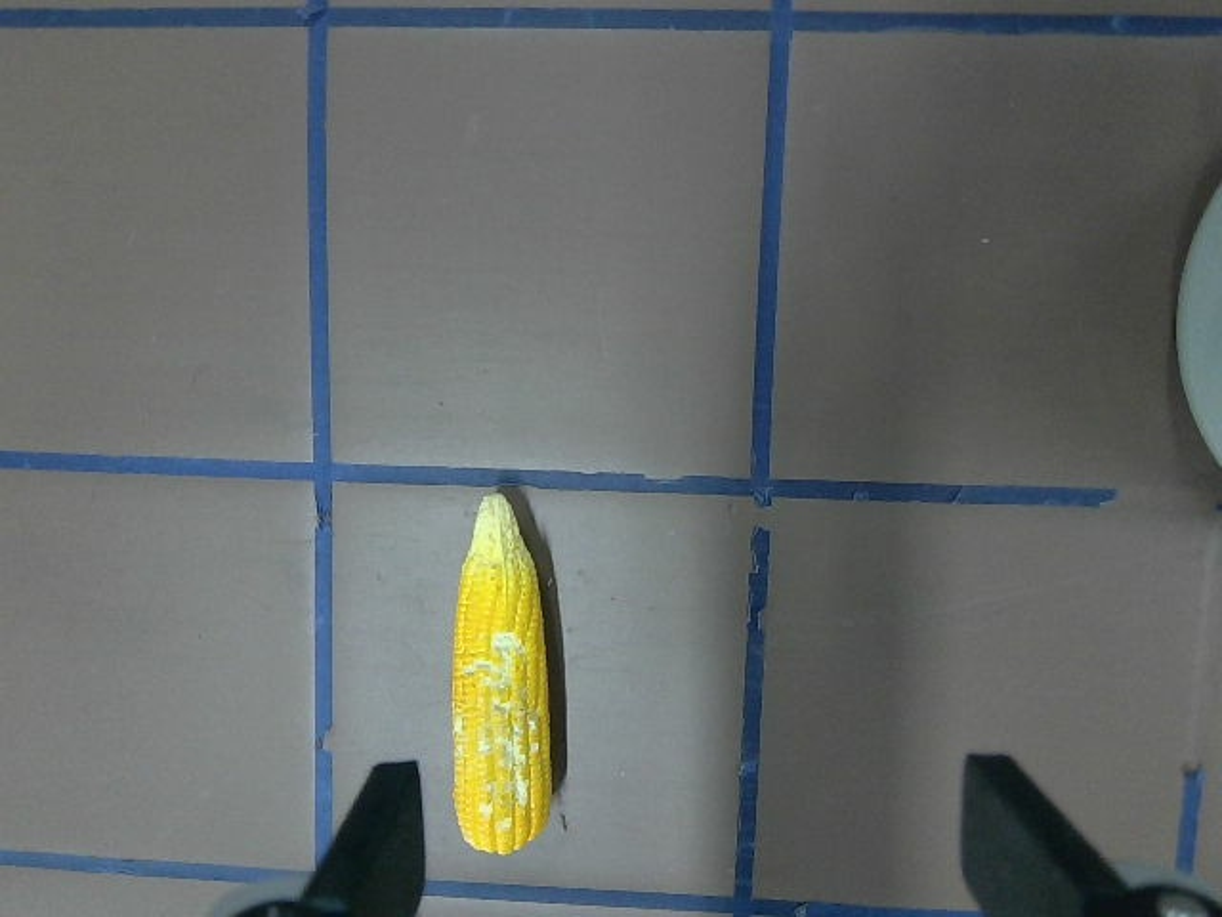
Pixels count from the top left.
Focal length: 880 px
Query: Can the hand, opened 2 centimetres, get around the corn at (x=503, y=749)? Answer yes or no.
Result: No
